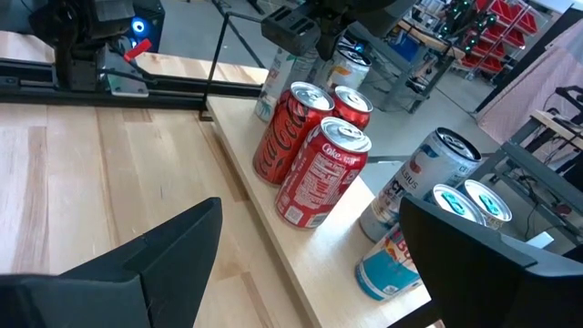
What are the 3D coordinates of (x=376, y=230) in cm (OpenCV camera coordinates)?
(10.9, 8.5, 36.9)

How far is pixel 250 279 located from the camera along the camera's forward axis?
327 mm

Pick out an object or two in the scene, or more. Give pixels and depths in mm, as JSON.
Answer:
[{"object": "shelf", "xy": [273, 239], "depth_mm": 332}]

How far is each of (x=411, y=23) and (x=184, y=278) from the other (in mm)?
3326

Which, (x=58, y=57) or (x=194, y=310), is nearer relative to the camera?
(x=194, y=310)

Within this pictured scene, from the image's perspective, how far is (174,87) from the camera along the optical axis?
51.1 centimetres

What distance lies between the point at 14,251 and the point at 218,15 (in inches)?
144.62

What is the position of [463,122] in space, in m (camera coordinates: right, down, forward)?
(2.359, -0.525, 3.993)

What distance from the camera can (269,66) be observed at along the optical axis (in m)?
2.922

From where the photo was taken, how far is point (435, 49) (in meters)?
2.811

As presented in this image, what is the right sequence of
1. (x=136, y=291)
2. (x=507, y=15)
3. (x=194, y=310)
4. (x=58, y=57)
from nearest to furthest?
(x=136, y=291) < (x=194, y=310) < (x=58, y=57) < (x=507, y=15)

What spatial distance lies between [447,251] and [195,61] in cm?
65.3

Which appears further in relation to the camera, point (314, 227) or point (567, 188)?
point (567, 188)

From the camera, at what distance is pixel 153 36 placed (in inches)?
67.25

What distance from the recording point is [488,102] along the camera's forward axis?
4.057 m

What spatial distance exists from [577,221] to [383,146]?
175.8cm

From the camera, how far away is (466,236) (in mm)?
73

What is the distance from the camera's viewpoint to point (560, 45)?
3.405m
